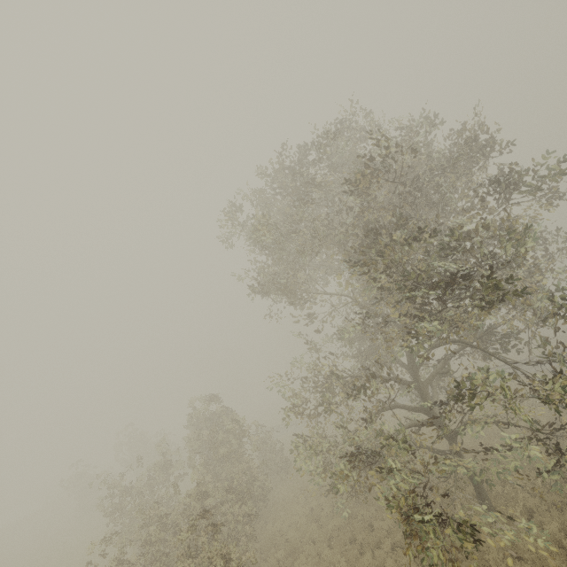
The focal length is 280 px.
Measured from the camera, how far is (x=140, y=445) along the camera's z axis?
3169 centimetres

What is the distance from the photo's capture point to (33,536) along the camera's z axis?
29.1m

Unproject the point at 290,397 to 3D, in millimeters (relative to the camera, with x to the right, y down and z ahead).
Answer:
(301, 5164, 12859)

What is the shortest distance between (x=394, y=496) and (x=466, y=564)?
4.36 meters

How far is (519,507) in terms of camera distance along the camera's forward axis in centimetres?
1042

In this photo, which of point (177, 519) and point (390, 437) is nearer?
point (390, 437)

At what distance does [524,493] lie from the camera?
35.6 ft

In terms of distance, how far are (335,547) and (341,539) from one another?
0.99m

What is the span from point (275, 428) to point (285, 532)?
908 inches

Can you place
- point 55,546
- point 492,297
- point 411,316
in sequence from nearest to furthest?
point 492,297
point 411,316
point 55,546

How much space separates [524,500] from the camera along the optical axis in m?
10.6

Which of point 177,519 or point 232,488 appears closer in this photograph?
point 177,519

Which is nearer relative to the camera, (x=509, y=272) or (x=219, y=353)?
(x=509, y=272)

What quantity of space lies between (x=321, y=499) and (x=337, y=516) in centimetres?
264

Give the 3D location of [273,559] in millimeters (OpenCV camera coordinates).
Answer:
(-442, 11963, 12289)

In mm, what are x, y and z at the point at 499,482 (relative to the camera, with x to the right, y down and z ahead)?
(9428, 8693, 12391)

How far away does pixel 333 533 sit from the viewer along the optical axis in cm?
1295

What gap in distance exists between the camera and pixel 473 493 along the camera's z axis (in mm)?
11453

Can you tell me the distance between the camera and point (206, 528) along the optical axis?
8977mm

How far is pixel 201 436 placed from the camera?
627 inches

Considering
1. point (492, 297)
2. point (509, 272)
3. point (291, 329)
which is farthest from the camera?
point (291, 329)
